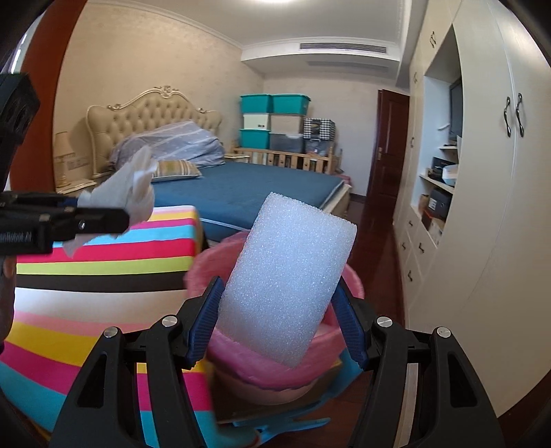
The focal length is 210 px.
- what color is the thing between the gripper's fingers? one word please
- white
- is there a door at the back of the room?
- yes, there's a dark wooden door at the back.
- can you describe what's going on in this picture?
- a gripper with black fingers is in front of a pink, rounded seat or tub in a bedroom, with a smooth white object between its fingers. there's a colorful striped surface on the left and a blue bed with a tufted headboard behind. tall white cabinets line the right side, and bins are stacked near a dark wooden door at the back.
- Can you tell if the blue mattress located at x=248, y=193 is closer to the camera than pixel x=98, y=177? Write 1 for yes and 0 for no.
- 1
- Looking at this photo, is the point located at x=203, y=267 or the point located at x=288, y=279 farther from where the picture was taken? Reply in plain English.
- Of the point located at x=203, y=267 and the point located at x=288, y=279, the one with the larger depth is the point located at x=203, y=267.
